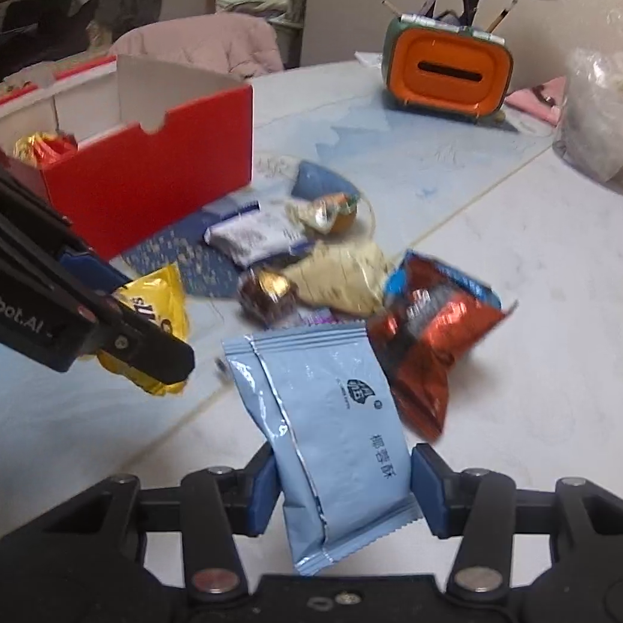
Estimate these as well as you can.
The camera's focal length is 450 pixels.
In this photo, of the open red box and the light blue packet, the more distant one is the open red box.
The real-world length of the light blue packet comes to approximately 8 cm.
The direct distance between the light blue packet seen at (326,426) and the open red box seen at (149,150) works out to 29 cm.
